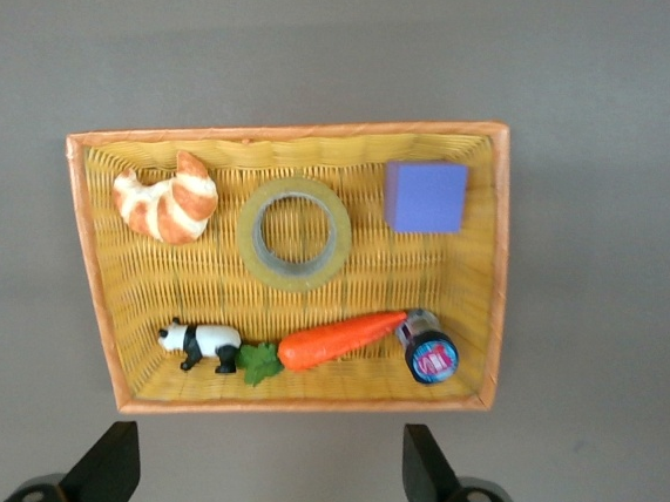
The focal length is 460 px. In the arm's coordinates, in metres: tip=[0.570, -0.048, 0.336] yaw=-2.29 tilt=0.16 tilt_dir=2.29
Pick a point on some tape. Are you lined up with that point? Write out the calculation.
Tape: pixel (291, 277)
Where the gripper would land: (295, 266)
Offset right in the image ≈ -0.003 m
Offset up in the image ≈ -0.007 m
Image right, in the arm's axes = (cos(yaw), sin(yaw)) = (cos(-2.29), sin(-2.29)) = (-0.659, -0.752)
Image up, in the arm's axes = (-sin(yaw), cos(yaw)) = (0.752, -0.659)
Move = offset right × image right + offset up × image up = -0.003 × (-0.659, -0.752) + (-0.007) × (0.752, -0.659) = (-0.003, 0.007) m
New position = tip + move = (0.570, -0.048) + (-0.003, 0.007) = (0.567, -0.041) m
Distance to move = √((-0.003)² + 0.007²) = 0.008 m
Lined up (within 0.02 m)? 0.008 < 0.02, so yes
